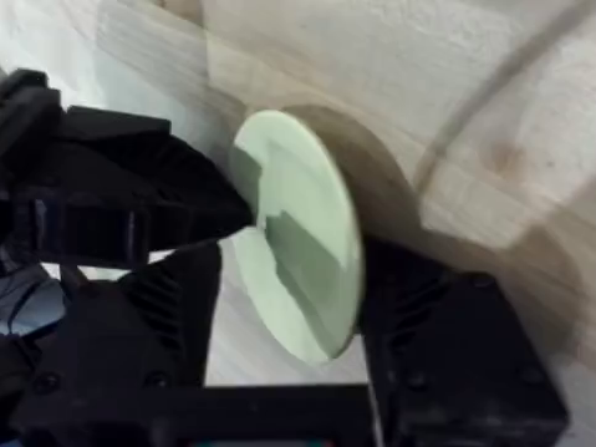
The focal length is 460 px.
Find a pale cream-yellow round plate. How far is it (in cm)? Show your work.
Position in the image: (299, 250)
Opposite edges: (266, 112), (325, 360)
Size in the image = sqrt((325 - 266)**2 + (360 - 112)**2) = 255 px
Real size ~ 10.8 cm
Distance from the camera = focal length * real size / size in the image = 460 * 10.8 / 255 = 19.5 cm
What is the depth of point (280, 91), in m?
0.210
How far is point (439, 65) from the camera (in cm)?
15.7
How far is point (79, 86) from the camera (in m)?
0.353
